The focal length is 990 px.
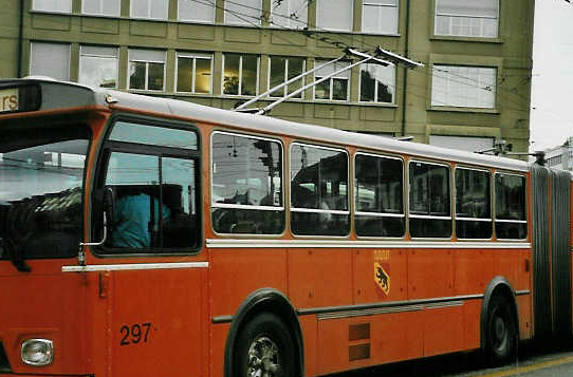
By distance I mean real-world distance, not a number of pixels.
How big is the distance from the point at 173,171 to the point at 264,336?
192 centimetres

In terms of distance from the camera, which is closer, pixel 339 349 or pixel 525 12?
pixel 339 349

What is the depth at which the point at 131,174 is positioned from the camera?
744 cm

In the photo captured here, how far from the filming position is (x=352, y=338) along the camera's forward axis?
10158mm

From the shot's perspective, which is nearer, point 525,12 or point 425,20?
point 525,12

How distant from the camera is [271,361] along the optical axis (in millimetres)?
8932

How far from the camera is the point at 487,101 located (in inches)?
1379

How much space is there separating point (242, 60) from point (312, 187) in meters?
23.9

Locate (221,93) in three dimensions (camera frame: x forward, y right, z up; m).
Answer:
(32.90, -2.15, 3.15)

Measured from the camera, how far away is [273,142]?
9154mm

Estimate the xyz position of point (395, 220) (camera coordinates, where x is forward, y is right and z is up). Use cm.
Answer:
(1108, 122, -35)

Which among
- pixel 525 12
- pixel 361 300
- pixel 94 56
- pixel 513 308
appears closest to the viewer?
pixel 361 300

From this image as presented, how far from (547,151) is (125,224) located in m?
9.53

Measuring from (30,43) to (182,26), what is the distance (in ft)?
21.3

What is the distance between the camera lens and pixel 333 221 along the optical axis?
994cm

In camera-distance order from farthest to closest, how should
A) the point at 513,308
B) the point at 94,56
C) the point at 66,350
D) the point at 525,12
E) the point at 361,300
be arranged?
the point at 94,56 > the point at 525,12 > the point at 513,308 > the point at 361,300 > the point at 66,350

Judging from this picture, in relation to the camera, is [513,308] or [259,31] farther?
[259,31]

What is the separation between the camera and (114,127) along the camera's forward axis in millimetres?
7290

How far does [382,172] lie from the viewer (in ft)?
35.3

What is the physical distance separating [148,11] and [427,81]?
1022 centimetres

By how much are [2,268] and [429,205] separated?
5950mm

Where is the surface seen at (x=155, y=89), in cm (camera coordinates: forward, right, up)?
(3120, -410, 312)

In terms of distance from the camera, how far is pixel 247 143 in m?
8.82
